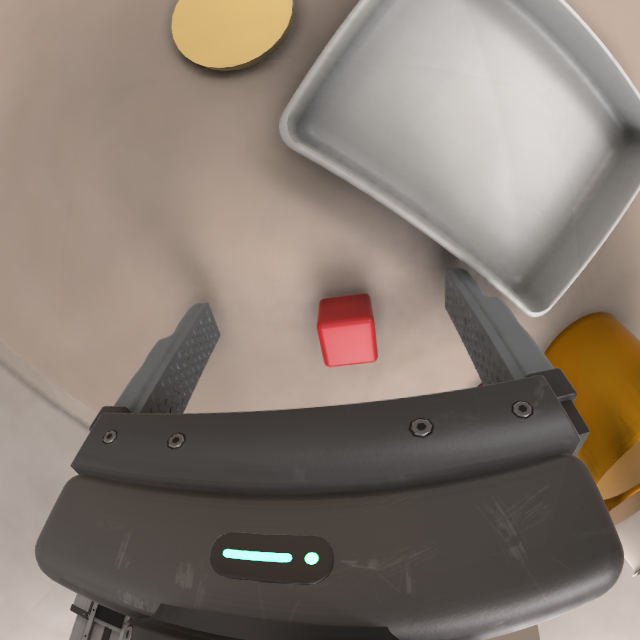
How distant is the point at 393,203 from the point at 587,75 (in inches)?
4.91

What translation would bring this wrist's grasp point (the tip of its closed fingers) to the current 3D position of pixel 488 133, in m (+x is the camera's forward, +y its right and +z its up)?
(-0.037, 0.070, 0.073)

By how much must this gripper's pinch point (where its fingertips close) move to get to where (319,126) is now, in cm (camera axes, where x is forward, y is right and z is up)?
(-3.2, -0.3, 7.2)

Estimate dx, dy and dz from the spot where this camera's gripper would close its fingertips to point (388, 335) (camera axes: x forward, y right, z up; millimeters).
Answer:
(23, 34, -16)

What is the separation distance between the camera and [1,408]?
113.5 cm

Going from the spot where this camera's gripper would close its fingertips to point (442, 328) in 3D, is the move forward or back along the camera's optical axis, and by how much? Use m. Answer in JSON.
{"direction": "forward", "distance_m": 0.019}

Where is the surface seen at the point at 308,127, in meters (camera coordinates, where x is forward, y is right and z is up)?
(0.121, -0.005, 0.079)

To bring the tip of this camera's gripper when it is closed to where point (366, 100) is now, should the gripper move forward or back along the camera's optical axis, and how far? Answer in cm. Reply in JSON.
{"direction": "back", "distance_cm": 3.9}

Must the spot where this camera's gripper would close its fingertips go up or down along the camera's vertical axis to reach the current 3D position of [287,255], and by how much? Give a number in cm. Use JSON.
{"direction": "up", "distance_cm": 2.3}

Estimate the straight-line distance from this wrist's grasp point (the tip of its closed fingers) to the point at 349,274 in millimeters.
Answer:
20

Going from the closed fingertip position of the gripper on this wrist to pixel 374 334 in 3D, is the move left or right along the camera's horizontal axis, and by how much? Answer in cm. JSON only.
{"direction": "right", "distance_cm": 2.2}

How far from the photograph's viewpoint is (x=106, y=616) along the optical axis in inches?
13.03

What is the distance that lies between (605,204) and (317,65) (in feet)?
0.464

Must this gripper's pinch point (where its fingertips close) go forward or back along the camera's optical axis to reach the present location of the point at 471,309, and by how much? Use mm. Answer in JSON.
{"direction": "back", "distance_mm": 42}

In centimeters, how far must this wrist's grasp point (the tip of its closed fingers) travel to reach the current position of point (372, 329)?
2.5

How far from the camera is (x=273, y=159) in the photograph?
132 millimetres

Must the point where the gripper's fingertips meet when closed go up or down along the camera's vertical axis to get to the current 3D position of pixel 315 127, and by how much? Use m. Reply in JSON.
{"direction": "up", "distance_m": 0.072}

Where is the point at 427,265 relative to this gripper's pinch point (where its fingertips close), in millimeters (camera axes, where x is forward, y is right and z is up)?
(1, 49, 19)

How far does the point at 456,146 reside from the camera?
0.395ft

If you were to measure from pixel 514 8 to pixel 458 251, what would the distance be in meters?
0.119
